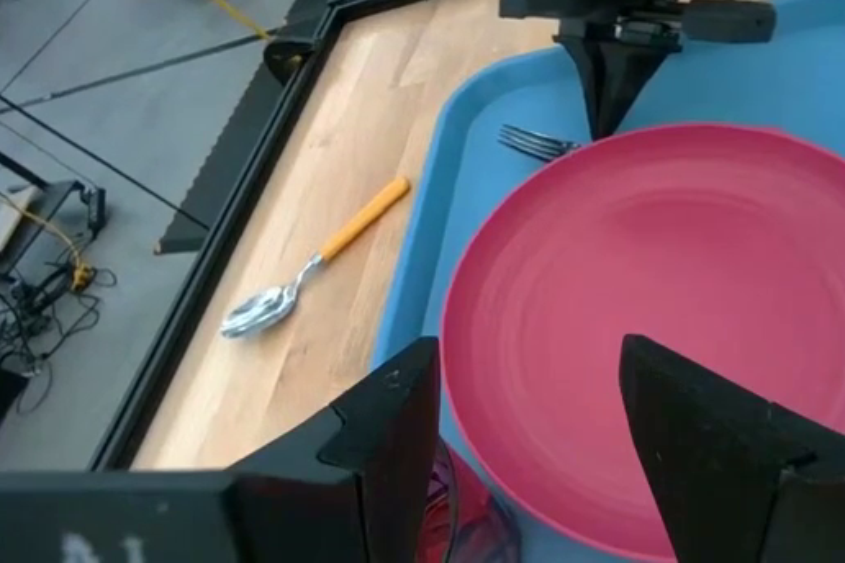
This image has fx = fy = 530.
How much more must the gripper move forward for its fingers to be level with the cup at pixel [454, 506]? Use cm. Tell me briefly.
5.1 cm along the approach axis.

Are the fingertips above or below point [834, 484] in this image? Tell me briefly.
In the image, the fingertips are above point [834, 484].

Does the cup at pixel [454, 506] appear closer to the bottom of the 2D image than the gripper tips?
Yes.

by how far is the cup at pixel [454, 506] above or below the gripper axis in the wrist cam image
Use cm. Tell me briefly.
Roughly 8.6 cm down.

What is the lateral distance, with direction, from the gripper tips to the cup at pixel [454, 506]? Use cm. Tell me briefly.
Estimate: 2.0 cm left.

